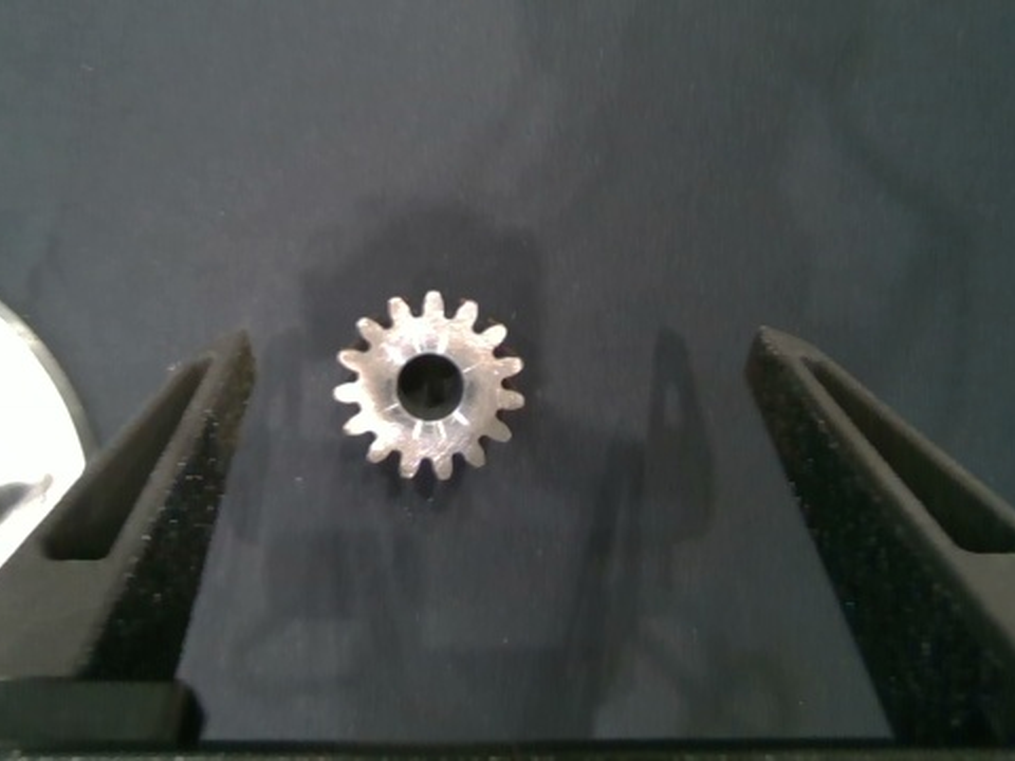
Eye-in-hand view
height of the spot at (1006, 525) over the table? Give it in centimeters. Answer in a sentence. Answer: Its height is 9.7 centimeters.
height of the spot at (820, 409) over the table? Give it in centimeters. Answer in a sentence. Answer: It's 7.4 centimeters up.
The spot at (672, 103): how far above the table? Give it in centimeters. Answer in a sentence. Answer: Its height is 0.0 centimeters.
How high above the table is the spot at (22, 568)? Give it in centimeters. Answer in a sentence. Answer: Its height is 10.3 centimeters.
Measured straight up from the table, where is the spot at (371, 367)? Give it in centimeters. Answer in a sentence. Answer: Its height is 1.6 centimeters.
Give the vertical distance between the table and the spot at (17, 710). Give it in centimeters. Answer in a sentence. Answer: It's 11.7 centimeters up.
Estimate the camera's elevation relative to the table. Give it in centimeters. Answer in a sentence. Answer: The camera is at 17.5 centimeters.
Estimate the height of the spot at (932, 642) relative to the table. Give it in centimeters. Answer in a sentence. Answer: It's 10.2 centimeters up.
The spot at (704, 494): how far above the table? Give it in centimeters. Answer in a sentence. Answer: Its height is 0.0 centimeters.
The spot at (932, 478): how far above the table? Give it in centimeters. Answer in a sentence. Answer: It's 8.7 centimeters up.
